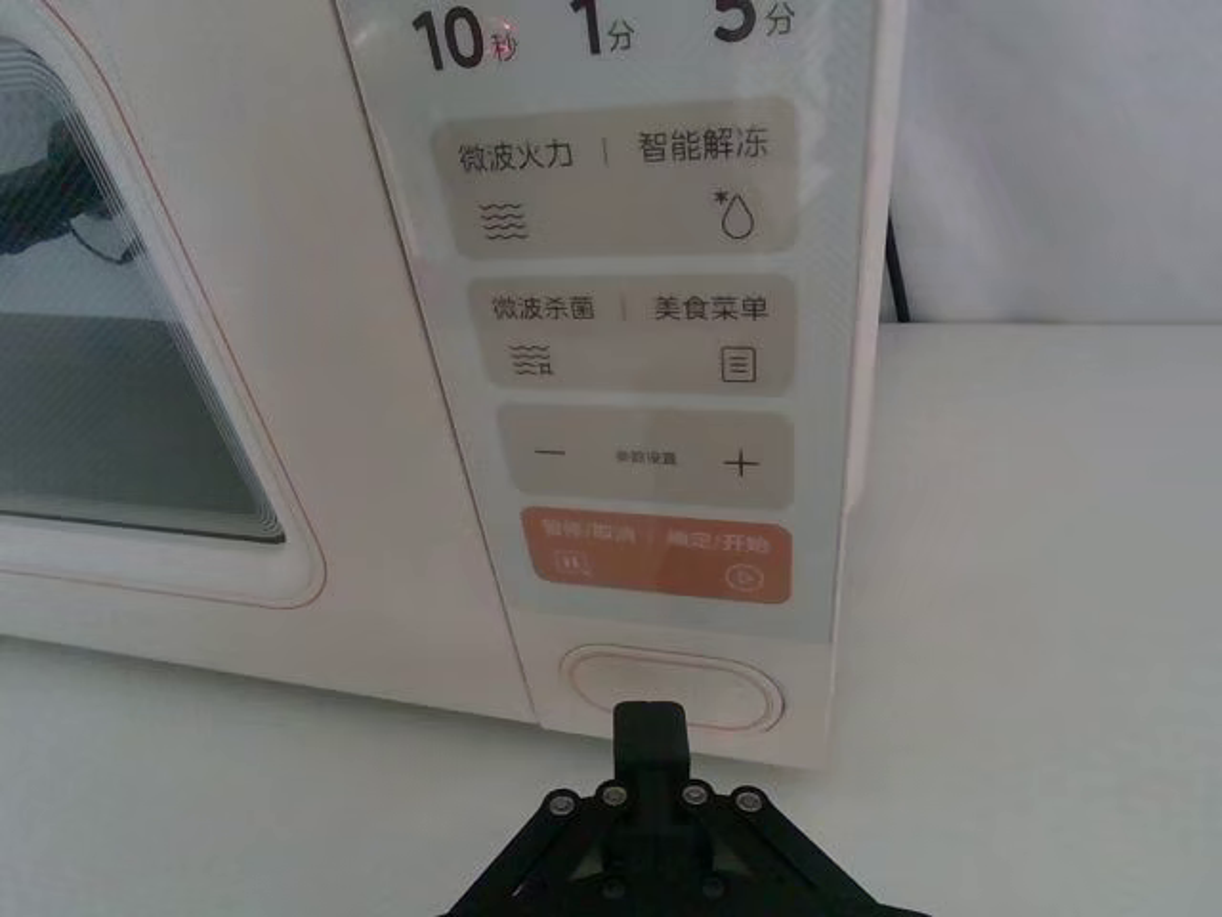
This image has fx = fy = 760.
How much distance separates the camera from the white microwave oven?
0.143 m
